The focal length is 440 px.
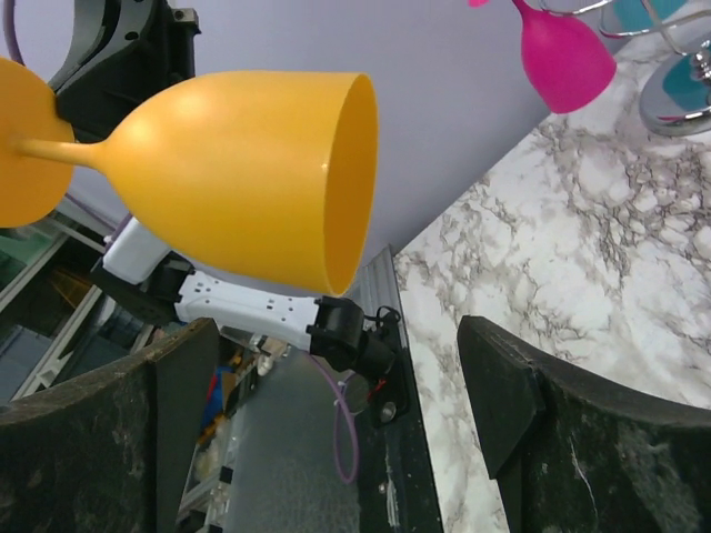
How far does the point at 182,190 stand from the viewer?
141 millimetres

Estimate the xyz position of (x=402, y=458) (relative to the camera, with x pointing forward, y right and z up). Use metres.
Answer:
(0.554, 0.057, -0.241)

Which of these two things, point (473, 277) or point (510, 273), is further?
point (473, 277)

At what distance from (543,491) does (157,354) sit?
9.0cm

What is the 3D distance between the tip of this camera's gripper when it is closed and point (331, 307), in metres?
0.473

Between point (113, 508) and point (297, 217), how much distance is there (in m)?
0.083

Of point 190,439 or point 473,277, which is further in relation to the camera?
point 473,277

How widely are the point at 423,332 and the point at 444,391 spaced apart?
11.7 cm

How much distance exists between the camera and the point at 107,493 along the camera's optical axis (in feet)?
0.261

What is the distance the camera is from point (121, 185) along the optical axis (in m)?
0.161

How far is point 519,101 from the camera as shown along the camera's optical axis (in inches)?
28.87

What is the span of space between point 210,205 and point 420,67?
2.153 feet

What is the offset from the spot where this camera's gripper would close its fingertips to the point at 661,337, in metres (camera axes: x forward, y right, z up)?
(0.240, 0.280, -0.043)

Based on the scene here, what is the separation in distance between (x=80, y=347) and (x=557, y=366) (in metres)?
2.340

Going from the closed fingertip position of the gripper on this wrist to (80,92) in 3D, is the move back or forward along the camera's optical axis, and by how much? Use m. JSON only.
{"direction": "forward", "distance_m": 0.076}

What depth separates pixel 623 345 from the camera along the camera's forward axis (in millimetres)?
412

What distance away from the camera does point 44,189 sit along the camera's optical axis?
21.0 cm

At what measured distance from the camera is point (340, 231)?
0.596 feet

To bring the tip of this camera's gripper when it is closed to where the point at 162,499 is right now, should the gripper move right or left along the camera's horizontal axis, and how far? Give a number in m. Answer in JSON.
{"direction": "left", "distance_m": 0.039}

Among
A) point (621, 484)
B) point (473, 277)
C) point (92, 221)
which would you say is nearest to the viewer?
point (621, 484)

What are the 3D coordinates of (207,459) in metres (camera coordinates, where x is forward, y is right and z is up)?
(2.339, -0.810, -1.026)

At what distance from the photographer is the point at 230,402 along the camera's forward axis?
1.107 meters

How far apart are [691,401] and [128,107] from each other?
0.463 meters

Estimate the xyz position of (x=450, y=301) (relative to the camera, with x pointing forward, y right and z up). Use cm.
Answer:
(65.3, 13.8, -4.9)

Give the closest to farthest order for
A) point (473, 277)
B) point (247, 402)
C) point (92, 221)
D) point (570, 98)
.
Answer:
point (570, 98), point (473, 277), point (92, 221), point (247, 402)

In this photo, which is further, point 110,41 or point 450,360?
point 450,360

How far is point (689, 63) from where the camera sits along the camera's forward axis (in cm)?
50.1
